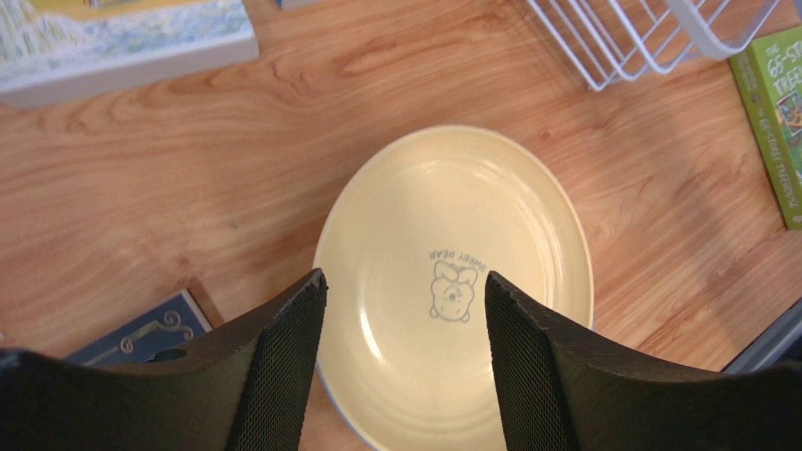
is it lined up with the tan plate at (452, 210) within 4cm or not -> No.
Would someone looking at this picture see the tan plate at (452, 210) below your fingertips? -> No.
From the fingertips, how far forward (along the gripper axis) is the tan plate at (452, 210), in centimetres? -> 10.7cm.
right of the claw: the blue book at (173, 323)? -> No.
